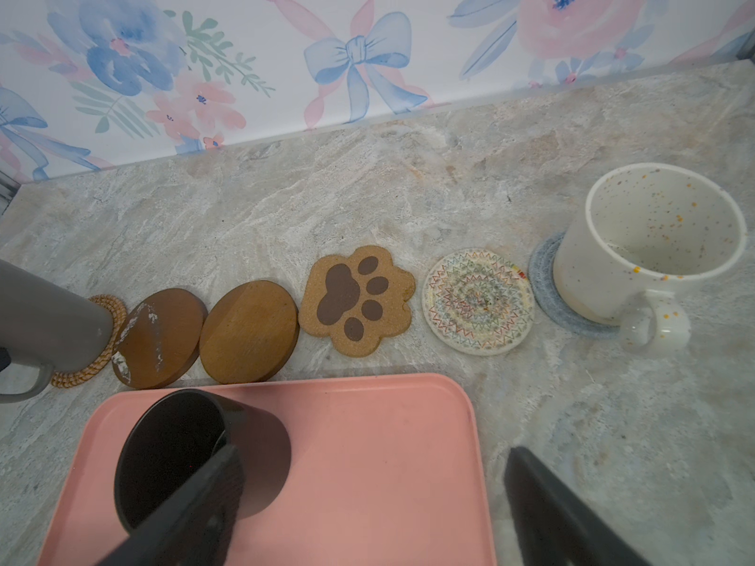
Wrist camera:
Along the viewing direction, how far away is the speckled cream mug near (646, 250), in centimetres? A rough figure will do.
28 cm
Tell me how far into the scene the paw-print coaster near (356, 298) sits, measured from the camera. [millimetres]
332 mm
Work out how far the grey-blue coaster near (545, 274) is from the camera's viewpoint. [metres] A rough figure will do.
0.31 m
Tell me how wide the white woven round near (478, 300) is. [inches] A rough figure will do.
4 in
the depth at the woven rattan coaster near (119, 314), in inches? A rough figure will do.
15 in
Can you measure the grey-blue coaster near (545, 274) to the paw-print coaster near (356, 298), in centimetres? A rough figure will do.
19 cm
